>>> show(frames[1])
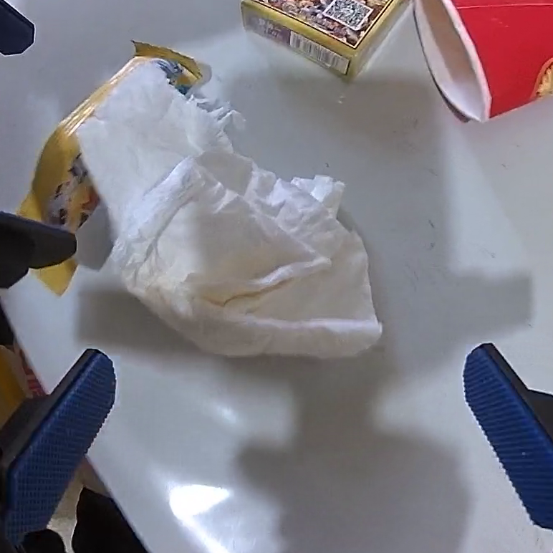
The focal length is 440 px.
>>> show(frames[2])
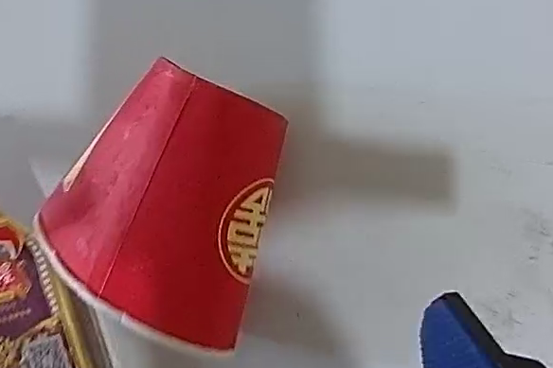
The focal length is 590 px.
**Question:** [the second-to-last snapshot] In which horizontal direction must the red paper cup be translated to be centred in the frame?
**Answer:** left

